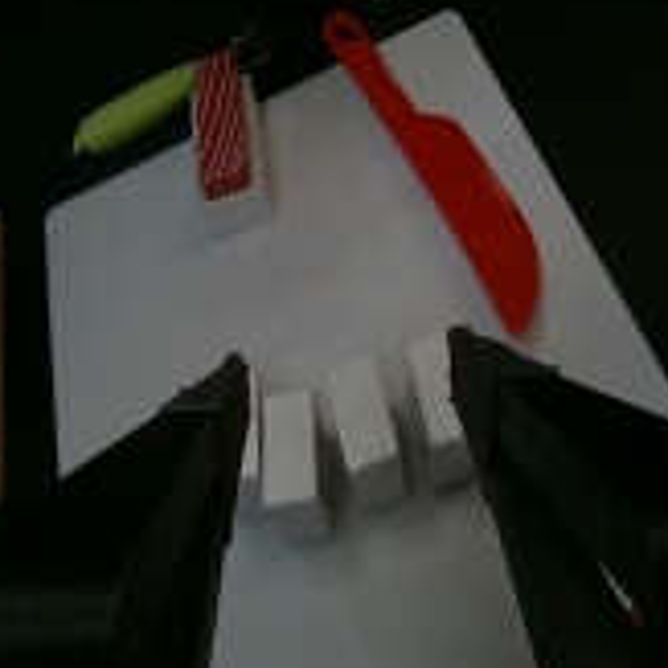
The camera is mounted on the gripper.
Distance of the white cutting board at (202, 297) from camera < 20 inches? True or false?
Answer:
True.
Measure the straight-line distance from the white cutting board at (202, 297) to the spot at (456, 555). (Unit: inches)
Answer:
6.4 inches.
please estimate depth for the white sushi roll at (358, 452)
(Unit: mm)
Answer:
253 millimeters.
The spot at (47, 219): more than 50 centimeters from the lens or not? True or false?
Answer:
False.
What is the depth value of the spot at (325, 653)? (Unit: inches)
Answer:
10.4 inches.
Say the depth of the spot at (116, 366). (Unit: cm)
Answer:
33.5 centimeters.
